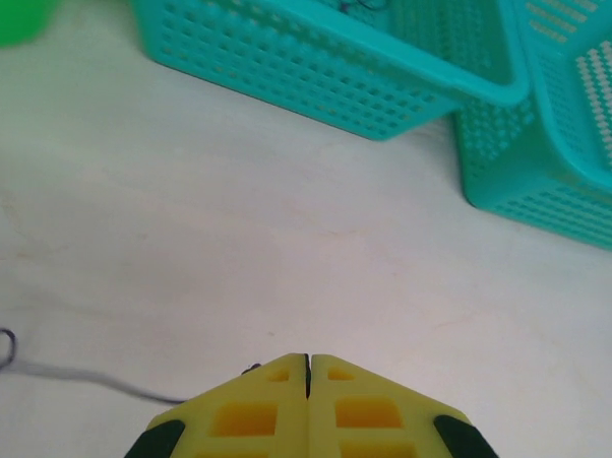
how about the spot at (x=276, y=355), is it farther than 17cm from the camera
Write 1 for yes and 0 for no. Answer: 1
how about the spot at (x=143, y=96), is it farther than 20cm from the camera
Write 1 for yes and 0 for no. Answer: 1
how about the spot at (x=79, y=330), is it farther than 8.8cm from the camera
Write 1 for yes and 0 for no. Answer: 1
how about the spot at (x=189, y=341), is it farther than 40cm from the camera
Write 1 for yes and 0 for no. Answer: 0
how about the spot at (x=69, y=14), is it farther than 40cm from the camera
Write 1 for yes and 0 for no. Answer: 0
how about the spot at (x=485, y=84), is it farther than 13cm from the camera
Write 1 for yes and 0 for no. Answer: 1
